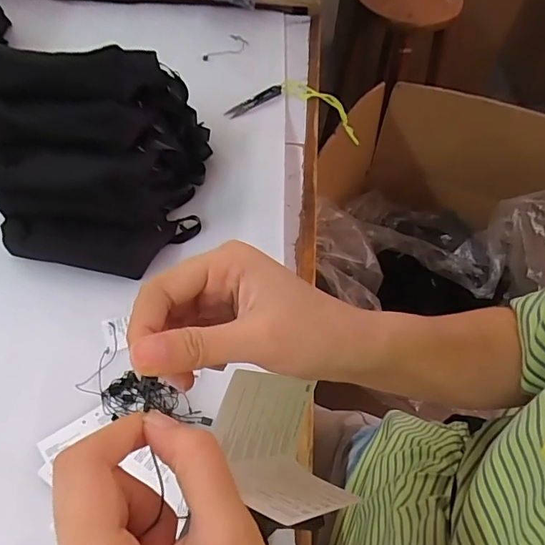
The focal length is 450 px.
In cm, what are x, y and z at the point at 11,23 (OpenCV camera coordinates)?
(-42.8, -40.1, 80.6)

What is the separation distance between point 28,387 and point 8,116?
0.274m

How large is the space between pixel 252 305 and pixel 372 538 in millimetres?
297

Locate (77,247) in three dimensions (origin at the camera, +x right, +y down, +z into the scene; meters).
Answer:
(-0.216, -0.024, 0.517)

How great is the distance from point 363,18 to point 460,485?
116.9 cm

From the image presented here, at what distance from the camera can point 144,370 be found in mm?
179

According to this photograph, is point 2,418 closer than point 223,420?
No

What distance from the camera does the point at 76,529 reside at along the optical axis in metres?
0.125

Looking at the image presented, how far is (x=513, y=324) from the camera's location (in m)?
0.336

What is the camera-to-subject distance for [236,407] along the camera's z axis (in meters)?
0.208

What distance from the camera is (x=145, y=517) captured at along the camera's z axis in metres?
0.155

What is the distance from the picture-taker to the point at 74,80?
468 millimetres

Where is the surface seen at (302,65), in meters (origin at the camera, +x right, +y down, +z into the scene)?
(0.052, -0.342, 0.805)

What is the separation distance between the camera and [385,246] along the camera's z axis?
109.9 centimetres

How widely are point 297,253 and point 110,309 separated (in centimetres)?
22.4

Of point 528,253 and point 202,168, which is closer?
point 202,168

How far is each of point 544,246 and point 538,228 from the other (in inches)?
1.56

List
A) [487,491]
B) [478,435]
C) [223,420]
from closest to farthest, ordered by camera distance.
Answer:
[223,420]
[487,491]
[478,435]

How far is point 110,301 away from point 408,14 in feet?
3.645

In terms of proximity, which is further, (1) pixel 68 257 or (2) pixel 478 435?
(1) pixel 68 257

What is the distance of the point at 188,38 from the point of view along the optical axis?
81.5 centimetres

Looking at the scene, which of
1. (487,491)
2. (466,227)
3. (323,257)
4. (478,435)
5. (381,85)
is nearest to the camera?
(487,491)

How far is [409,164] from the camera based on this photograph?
1.258 metres
